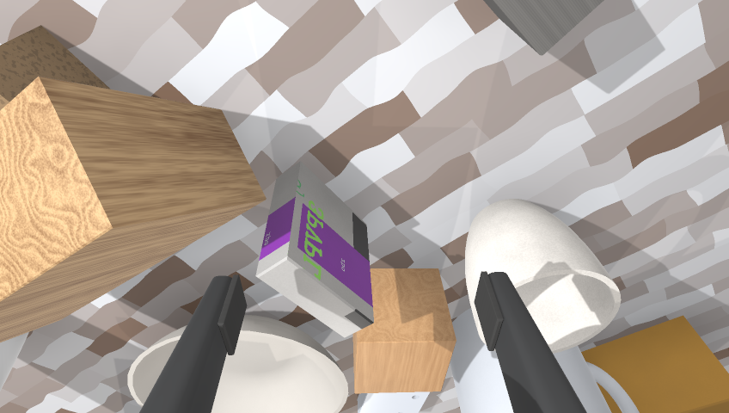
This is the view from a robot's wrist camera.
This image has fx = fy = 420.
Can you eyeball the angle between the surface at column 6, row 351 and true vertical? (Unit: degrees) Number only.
7
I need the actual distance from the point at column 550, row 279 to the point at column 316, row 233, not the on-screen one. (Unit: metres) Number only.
0.14
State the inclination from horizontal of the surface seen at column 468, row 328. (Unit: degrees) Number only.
90
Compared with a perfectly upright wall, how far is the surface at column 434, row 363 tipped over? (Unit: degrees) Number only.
90
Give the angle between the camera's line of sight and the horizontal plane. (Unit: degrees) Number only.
51
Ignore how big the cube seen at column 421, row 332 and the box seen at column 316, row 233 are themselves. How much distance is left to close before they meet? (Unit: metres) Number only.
0.03
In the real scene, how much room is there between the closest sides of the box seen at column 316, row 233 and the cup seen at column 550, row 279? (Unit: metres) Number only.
0.05
